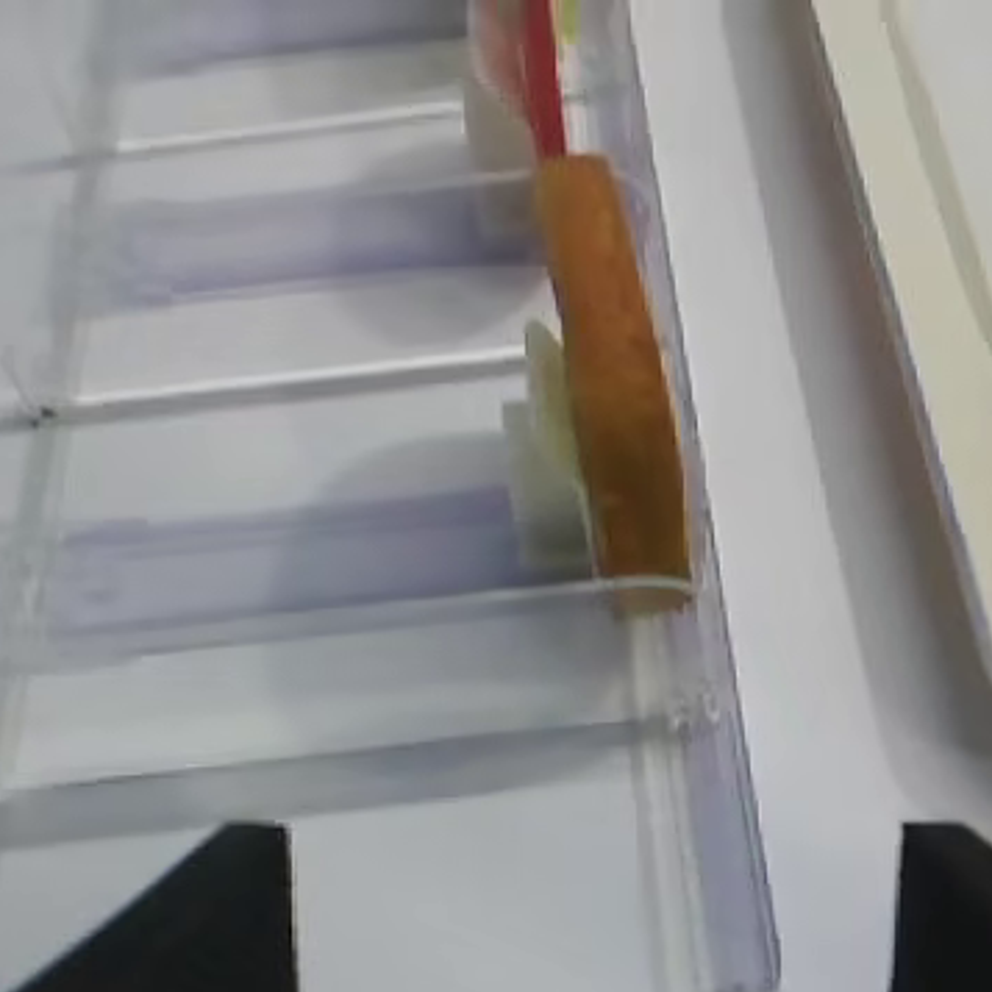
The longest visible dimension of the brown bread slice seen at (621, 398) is 8.9 centimeters.
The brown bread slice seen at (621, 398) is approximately 1.8 centimeters in width.
